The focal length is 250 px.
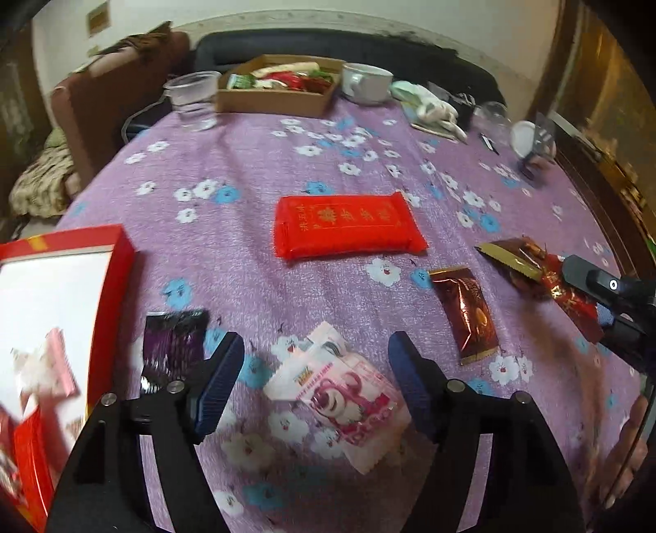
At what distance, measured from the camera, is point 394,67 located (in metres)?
0.933

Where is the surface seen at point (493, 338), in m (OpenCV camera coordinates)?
(0.127, 0.050, 0.143)

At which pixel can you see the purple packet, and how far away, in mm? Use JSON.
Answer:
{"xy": [174, 348], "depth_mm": 117}

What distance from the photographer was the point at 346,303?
15.7 centimetres

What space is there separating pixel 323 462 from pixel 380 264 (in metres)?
0.133

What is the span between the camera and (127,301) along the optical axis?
0.465ft

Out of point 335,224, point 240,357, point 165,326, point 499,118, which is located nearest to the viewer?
point 240,357

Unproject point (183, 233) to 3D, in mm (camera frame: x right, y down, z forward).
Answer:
(-103, -27, 176)

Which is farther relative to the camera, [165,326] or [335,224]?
[335,224]

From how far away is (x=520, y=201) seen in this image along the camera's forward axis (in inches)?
9.91

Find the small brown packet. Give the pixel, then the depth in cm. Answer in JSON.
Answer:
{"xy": [465, 313], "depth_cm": 14.4}

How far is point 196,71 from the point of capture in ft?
3.202

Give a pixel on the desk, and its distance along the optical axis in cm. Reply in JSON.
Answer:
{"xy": [254, 172], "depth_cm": 21.9}

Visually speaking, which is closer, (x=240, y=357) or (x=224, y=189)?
(x=240, y=357)

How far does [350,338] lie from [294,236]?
0.246ft

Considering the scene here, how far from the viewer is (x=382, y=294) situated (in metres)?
0.163

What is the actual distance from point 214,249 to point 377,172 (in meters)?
0.165

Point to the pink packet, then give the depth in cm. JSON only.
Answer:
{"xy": [340, 393], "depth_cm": 12.6}

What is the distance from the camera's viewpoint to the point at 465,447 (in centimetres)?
4.5

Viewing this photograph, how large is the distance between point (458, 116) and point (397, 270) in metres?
0.371

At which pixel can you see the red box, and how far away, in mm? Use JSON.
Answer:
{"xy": [117, 262], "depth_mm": 132}

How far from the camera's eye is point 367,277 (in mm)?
169
